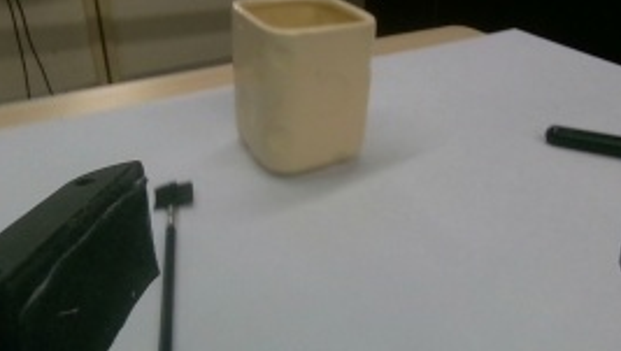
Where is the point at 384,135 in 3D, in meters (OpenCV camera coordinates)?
(0.063, -0.034, 0.424)

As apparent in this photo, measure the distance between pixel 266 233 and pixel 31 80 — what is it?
4.412ft

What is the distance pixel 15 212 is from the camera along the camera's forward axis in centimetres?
32.3

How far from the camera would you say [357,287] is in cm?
27.8

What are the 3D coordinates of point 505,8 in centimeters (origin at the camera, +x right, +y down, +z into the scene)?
(53.6, -45.9, 133.0)

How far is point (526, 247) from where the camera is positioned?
12.16 inches

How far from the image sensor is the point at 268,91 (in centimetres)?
32.7

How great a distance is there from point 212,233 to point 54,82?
1343mm

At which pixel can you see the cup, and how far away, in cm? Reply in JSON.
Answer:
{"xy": [301, 82], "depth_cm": 31.9}

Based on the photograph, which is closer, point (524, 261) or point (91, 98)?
point (524, 261)

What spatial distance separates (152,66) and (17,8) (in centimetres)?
40.5

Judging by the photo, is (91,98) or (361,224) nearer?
(361,224)

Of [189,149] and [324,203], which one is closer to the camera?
[324,203]

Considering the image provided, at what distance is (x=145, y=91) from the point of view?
1.733 feet

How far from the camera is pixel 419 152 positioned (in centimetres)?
40.1

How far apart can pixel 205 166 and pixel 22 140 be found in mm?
147

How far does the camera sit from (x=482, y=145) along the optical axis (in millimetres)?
415

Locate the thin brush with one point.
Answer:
[166, 287]

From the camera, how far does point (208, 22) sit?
5.390 feet
